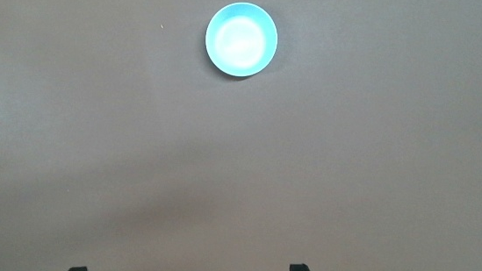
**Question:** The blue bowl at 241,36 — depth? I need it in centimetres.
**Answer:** 60.2 centimetres

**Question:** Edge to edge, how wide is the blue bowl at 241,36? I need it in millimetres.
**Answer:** 122 millimetres

